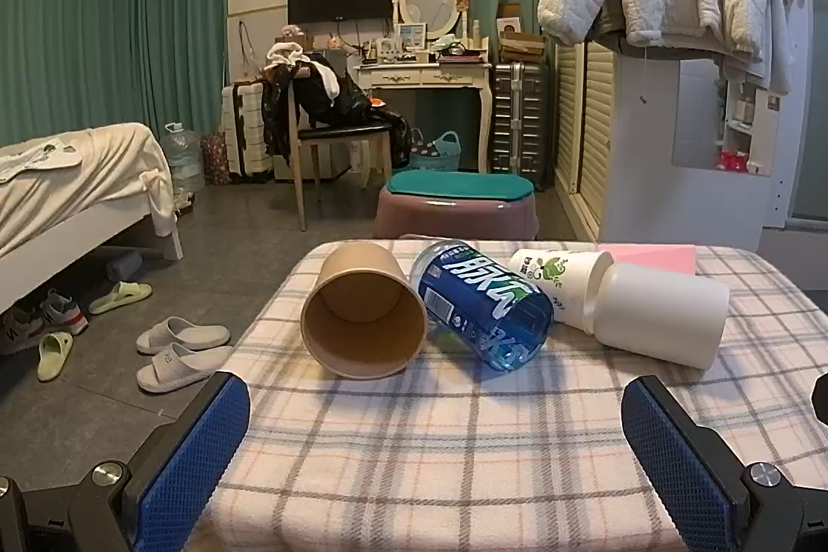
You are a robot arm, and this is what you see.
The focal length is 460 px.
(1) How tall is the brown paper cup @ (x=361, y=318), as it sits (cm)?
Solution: It's 8 centimetres tall.
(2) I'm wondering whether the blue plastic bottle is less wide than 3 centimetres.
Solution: No
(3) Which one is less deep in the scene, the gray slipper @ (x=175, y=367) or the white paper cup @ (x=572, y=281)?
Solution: Pretty sure it's the white paper cup.
